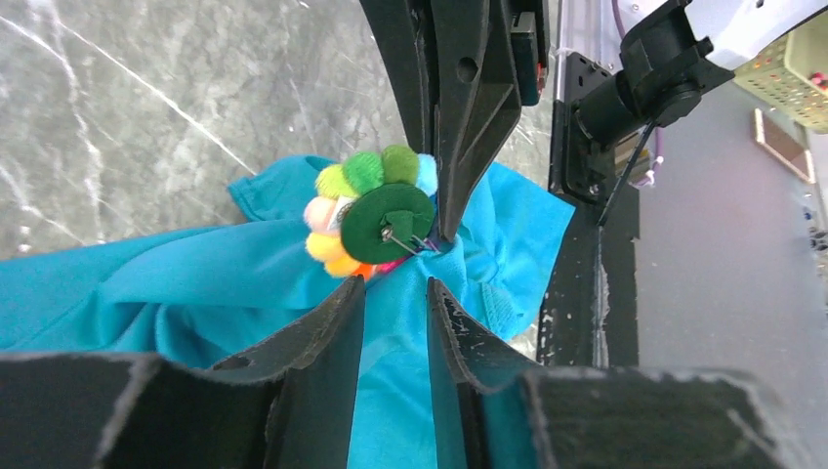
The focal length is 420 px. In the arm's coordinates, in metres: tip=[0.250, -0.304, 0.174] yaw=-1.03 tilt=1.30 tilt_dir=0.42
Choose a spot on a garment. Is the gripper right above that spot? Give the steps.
Garment: at (185, 293)
Where the gripper would land: (313, 345)
Error right in the picture ~ -0.077 m
Error up in the picture ~ 0.015 m
Picture right, in the arm's axes = (cos(yaw), sin(yaw)) = (cos(-1.03), sin(-1.03)) = (0.515, -0.857)
Picture up, in the arm's axes = (-sin(yaw), cos(yaw)) = (0.857, 0.515)
Move = error right * picture right + error up * picture up = -0.077 * (0.515, -0.857) + 0.015 * (0.857, 0.515) = (-0.027, 0.074) m
Goal = tip + move = (0.250, -0.304) + (-0.027, 0.074) = (0.223, -0.230) m
Distance to move = sqrt((-0.027)**2 + 0.074**2) = 0.079 m
Lined up (within 0.02 m)? 0.079 >= 0.02, so no
